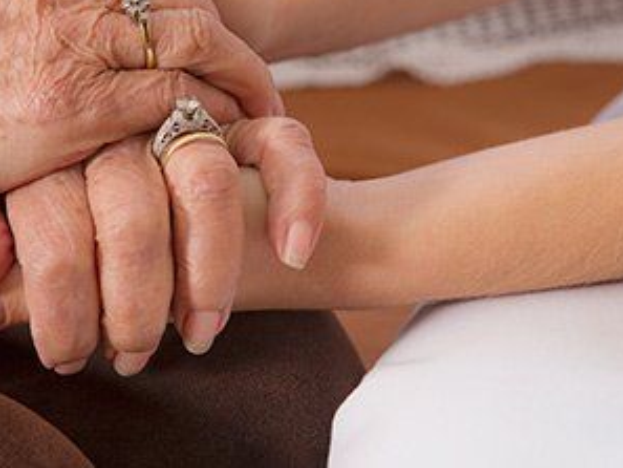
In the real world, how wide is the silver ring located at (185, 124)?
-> 18 millimetres
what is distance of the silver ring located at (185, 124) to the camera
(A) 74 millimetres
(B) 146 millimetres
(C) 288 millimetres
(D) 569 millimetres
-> D
